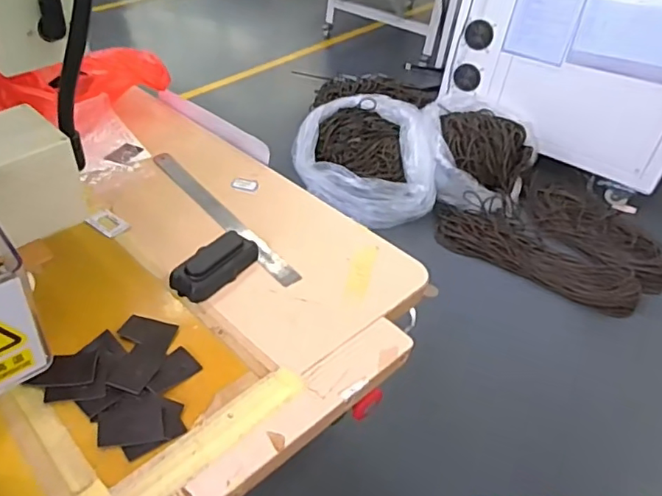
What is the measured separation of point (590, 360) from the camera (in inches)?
73.62

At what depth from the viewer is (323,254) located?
66.5 cm

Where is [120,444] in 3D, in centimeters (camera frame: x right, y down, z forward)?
(-17.8, 16.5, 44.0)

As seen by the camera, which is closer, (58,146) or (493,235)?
(58,146)

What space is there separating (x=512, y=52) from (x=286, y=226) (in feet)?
5.966

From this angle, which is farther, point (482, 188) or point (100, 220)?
point (482, 188)

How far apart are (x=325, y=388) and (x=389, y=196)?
1.484 meters

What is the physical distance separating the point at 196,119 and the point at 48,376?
549 millimetres

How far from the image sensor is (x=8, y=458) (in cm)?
41.1

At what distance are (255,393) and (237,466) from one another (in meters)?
0.071

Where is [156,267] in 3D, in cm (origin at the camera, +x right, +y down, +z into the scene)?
(-20.0, 2.3, 60.0)

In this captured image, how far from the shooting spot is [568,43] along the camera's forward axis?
6.830 feet

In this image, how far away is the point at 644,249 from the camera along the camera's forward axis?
201.9 cm

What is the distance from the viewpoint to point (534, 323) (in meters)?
1.888

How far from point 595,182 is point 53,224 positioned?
220.8cm

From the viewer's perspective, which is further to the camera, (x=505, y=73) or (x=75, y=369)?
(x=505, y=73)

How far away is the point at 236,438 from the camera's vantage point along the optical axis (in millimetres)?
466

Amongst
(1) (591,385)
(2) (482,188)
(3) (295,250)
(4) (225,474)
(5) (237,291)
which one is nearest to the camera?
(4) (225,474)

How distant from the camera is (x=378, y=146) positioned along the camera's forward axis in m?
2.122

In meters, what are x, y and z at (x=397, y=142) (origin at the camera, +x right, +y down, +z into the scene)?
(0.231, -0.397, 2.126)

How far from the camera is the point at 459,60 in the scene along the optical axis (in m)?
2.317

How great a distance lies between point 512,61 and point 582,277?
2.861 ft

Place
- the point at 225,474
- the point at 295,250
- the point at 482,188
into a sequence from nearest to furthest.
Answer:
the point at 225,474 < the point at 295,250 < the point at 482,188
